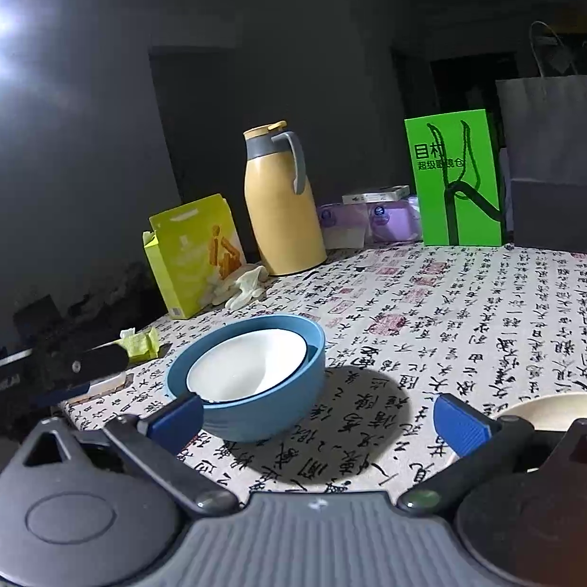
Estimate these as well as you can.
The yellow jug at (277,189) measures fourteen centimetres across.
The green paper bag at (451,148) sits sixty-one centimetres from the camera.
